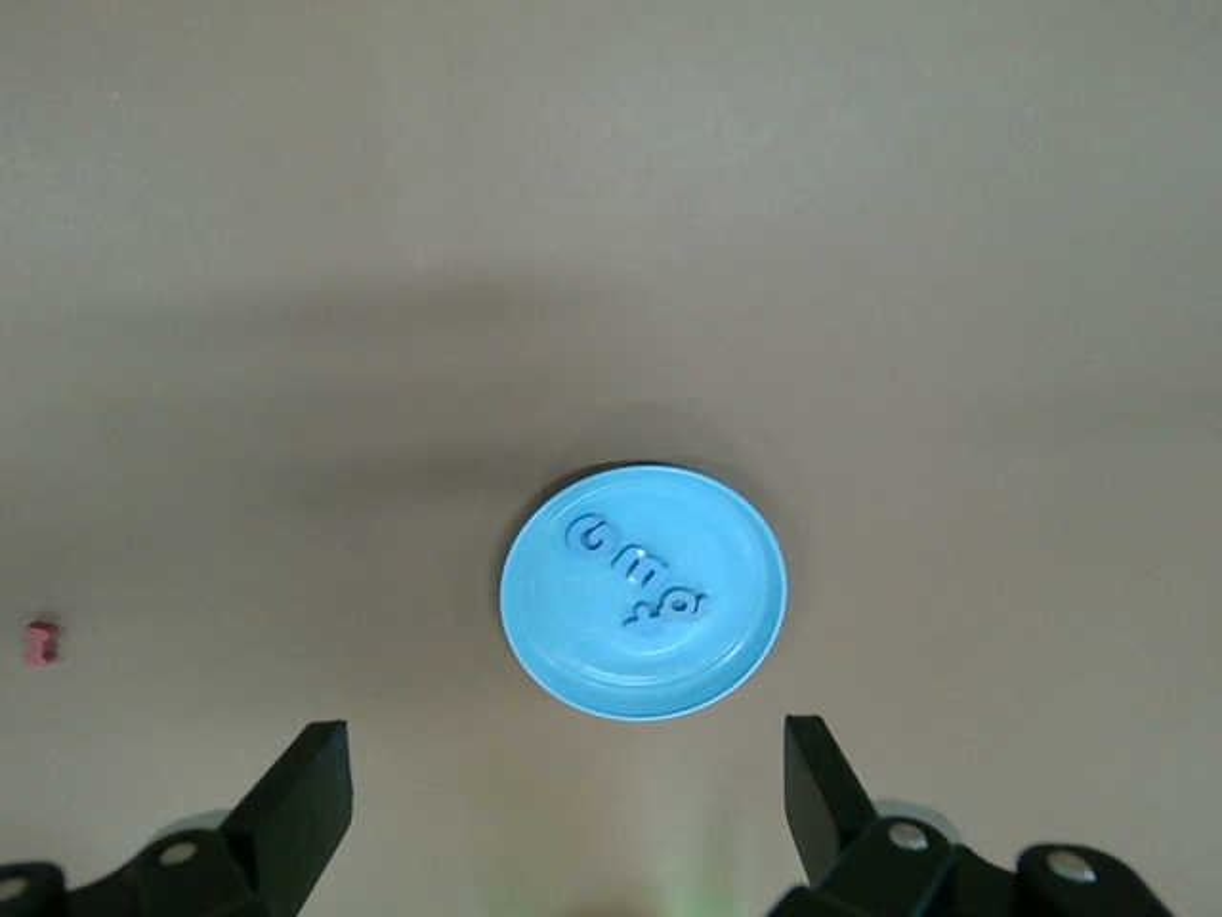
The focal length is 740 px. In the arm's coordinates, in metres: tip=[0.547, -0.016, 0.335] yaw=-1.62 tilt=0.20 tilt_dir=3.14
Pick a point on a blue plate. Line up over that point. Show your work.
Blue plate: at (642, 583)
Spot straight below the gripper: (588, 394)
Offset right in the picture ≈ 0.036 m
Offset up in the picture ≈ -0.136 m
Picture right, in the arm's axes = (cos(yaw), sin(yaw)) = (cos(-1.62), sin(-1.62)) = (-0.049, -0.999)
Picture up, in the arm's axes = (-sin(yaw), cos(yaw)) = (0.999, -0.049)
Move = offset right * picture right + offset up * picture up = 0.036 * (-0.049, -0.999) + (-0.136) * (0.999, -0.049) = (-0.138, -0.029) m
Target = tip + move = (0.547, -0.016) + (-0.138, -0.029) = (0.409, -0.045) m
Distance to move = sqrt((-0.138)^2 + (-0.029)^2) = 0.141 m
Already lined up (within 0.02 m)? 0.141 >= 0.02, so no
